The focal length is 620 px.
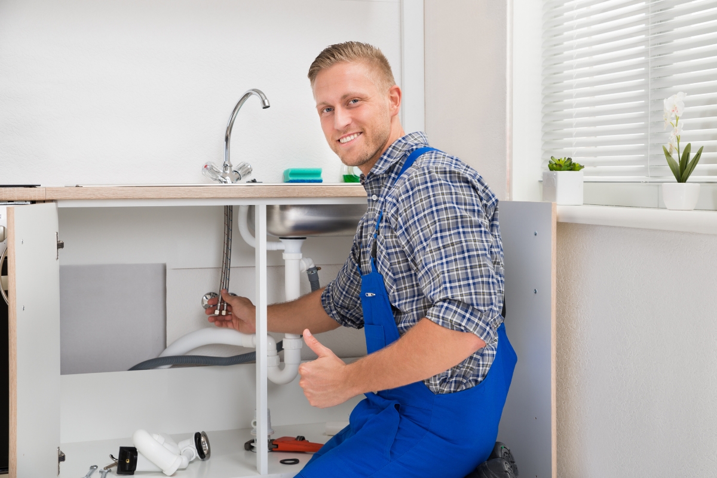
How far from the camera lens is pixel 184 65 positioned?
2166 millimetres

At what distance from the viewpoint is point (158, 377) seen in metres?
2.13

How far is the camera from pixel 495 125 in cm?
178

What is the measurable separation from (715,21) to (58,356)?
171 centimetres

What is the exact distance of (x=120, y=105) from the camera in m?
2.12

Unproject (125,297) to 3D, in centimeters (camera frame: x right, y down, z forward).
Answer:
(-82, 21, 218)

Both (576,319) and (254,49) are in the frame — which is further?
(254,49)

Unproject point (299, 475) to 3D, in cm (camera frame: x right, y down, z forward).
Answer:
(-13, 54, 141)

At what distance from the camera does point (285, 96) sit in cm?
226

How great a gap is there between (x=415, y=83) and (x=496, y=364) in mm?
1345

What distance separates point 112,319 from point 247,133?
81cm

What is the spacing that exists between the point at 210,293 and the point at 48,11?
1.09 metres

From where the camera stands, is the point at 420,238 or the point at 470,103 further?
the point at 470,103

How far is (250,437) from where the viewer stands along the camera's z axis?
2100mm

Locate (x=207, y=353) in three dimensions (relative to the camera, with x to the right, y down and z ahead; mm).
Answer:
(-553, 419, 2258)

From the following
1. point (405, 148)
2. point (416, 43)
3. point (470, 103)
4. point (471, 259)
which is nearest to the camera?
point (471, 259)

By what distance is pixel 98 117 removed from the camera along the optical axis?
2.11m

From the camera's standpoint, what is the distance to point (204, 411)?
2.17 metres

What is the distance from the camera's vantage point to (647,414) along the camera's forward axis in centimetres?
120

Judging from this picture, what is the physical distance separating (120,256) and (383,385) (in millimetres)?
1309

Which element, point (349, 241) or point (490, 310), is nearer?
point (490, 310)

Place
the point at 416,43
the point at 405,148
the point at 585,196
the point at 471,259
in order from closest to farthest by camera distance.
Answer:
the point at 471,259 → the point at 405,148 → the point at 585,196 → the point at 416,43

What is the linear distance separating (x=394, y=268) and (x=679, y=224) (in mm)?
537
